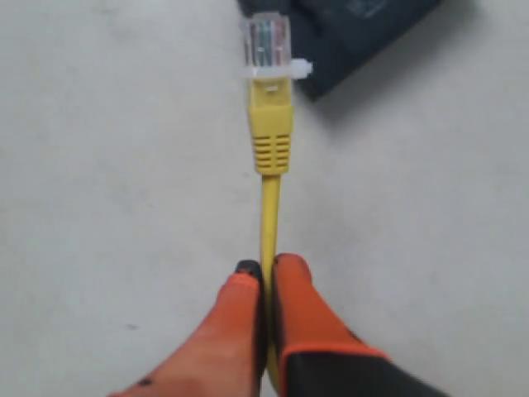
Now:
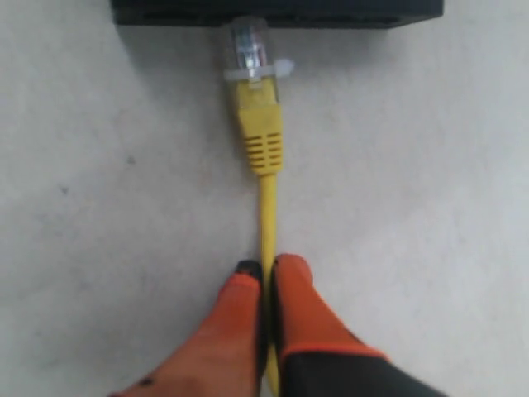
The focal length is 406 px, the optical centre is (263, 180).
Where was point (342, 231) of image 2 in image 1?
[445, 207]
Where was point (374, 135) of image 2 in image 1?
[464, 130]
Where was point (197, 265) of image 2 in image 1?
[330, 232]
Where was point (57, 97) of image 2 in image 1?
[241, 129]
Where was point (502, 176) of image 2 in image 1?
out of view
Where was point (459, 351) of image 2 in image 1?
out of view
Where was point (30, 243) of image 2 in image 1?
[231, 216]
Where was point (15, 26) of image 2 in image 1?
[219, 93]
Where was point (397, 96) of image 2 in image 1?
[482, 97]
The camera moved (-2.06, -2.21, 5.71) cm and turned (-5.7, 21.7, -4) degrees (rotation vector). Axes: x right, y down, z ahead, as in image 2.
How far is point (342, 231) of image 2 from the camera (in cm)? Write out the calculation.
In image 1: (445, 207)
Lens distortion: small
Without the rotation = (445, 207) rotated by (5.7, -21.7, 4) degrees = (279, 172)
Disparity in x = 279 - 342 = -63 px
Pixels from centre = 279 - 263 = 16 px
Depth = (focal length * move right - pixels from centre * move ahead) / disparity = (406 * (-2.06) - 16 * 5.71) / (-63) = (-836.36 - 91.36) / (-63) = -927.72 / (-63) = 14.7 cm
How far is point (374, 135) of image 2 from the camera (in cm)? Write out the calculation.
In image 1: (464, 130)
Lens distortion: small
Without the rotation = (464, 130) rotated by (5.7, -21.7, 4) degrees = (301, 103)
Disparity in x = 301 - 374 = -73 px
Pixels from centre = 301 - 263 = 38 px
Depth = (focal length * move right - pixels from centre * move ahead) / disparity = (406 * (-2.06) - 38 * 5.71) / (-73) = (-836.36 - 216.98) / (-73) = -1053.34 / (-73) = 14.4 cm
